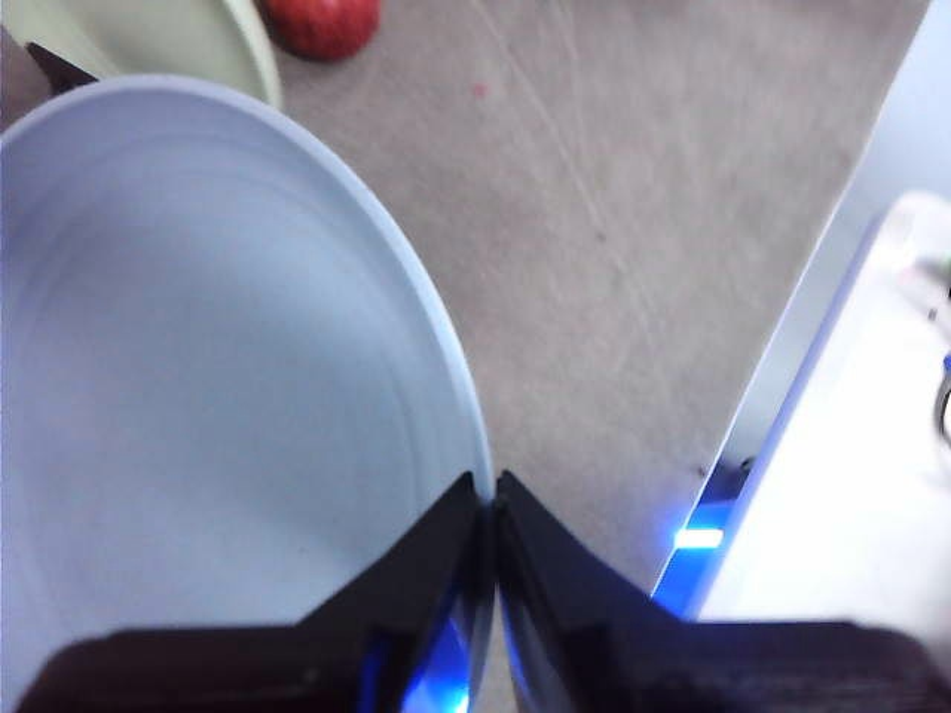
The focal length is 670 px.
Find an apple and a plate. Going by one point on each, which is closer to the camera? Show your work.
Apple: pixel (315, 28), depth ≈ 41.7 cm
Plate: pixel (239, 394), depth ≈ 16.5 cm
Compare the depths: 16.5 < 41.7
Closer to the camera: plate
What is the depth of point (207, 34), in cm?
34.8
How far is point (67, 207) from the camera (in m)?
0.162
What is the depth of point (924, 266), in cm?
46.2
